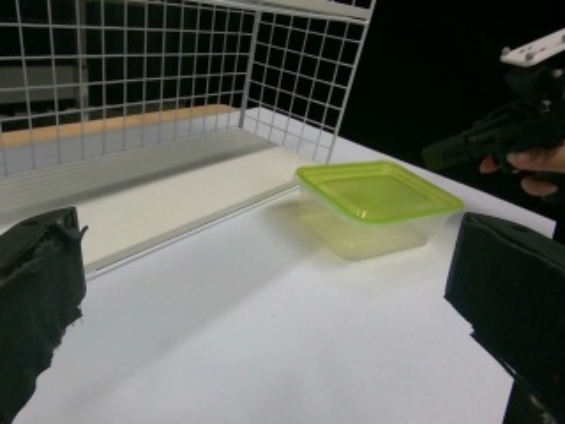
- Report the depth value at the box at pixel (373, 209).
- 33.0 centimeters
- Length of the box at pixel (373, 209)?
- 15.4 centimeters
